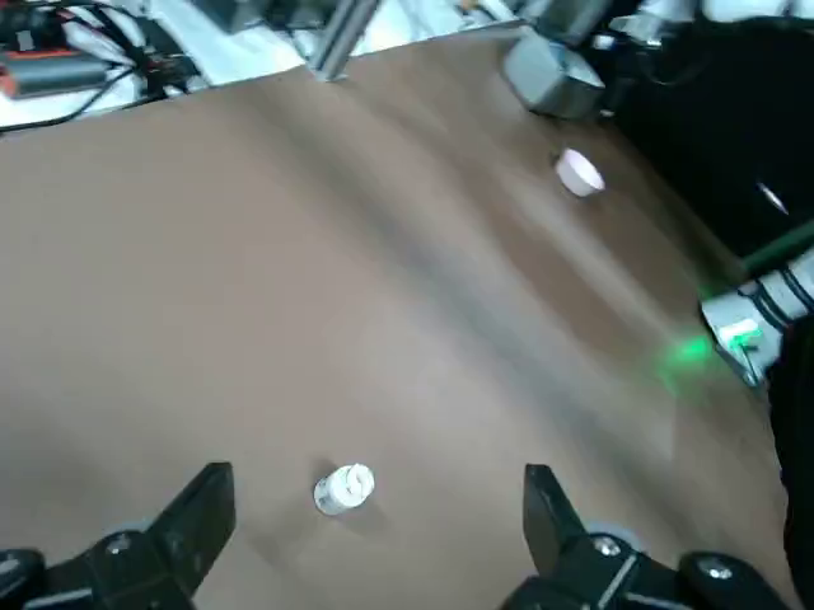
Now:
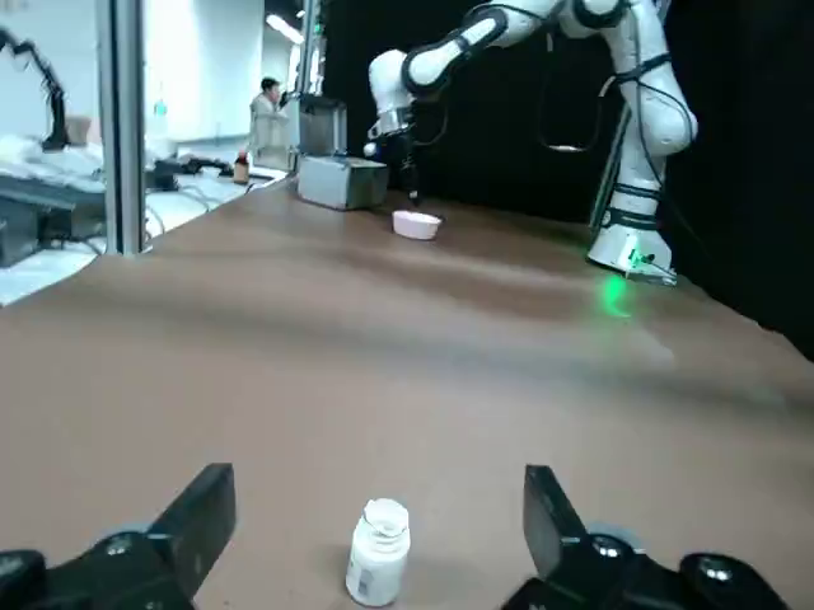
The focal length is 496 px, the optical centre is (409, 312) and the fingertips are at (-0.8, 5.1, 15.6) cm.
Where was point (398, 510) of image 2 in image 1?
[369, 477]
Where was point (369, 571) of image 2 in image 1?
[331, 497]
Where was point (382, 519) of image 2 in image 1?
[353, 482]
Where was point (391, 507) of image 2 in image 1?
[364, 473]
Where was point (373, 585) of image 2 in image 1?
[329, 504]
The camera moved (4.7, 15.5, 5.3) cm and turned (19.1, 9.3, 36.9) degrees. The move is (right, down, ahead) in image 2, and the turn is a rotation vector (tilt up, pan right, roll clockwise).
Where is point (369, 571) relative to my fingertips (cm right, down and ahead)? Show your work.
Match in image 1: (331, 497)
Lens distortion: small
Corrected for the turn = (331, 497) rotated by (-19.1, -9.3, -36.9) degrees = (446, 759)
Shift in y = 759 − 571 = 188 px
Pixels from centre = 759 − 312 = 447 px
Depth = (focal length × move down − pixels from centre × move ahead) ÷ shift = (496 × 15.5 − 447 × 5.3) ÷ 188 = (7688 − 2369.1) ÷ 188 = 5318.9 ÷ 188 = 28.3 cm
Right of the camera ≈ -2.3 cm
Down from the camera ≈ 15.0 cm
From the fingertips = (right, down, depth) − fingertips = (-2.3, 15.0, 28.3) − (-0.8, 5.1, 15.6) = (-1.5, 9.9, 12.7) cm
Would closing now pinch that exact spot? no
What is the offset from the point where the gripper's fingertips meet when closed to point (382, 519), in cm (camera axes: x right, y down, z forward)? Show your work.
Match in image 1: (353, 482)
Lens distortion: small
Corrected for the turn = (353, 482) rotated by (-19.1, -9.3, -36.9) degrees = (455, 720)
Shift in y = 720 − 519 = 201 px
Pixels from centre = 720 − 312 = 408 px
Depth = (focal length × move down − pixels from centre × move ahead) ÷ shift = (496 × 15.5 − 408 × 5.3) ÷ 201 = (7688 − 2162.4) ÷ 201 = 5525.6 ÷ 201 = 27.5 cm
Right of the camera = (x − centre x) × depth ÷ focal length = (382 − 409) × 27.5 ÷ 496 = -1.5 cm
Down from the camera = (y − centre y) × depth ÷ focal length = (519 − 312) × 27.5 ÷ 496 = 11.5 cm
From the fingertips = (right, down, depth) − fingertips = (-1.5, 11.5, 27.5) − (-0.8, 5.1, 15.6) = (-0.7, 6.4, 11.9) cm
Would closing now pinch that exact spot? no
